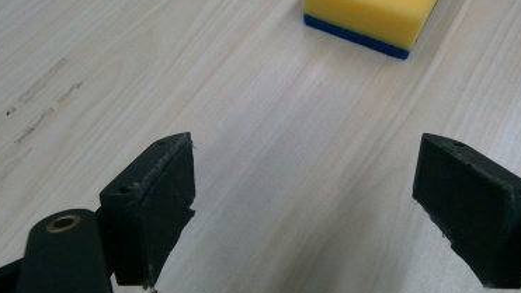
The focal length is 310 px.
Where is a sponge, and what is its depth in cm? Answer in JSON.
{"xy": [370, 2], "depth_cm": 15.7}
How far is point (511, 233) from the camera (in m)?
0.066
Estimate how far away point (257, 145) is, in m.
0.168
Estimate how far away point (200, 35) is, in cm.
20.4
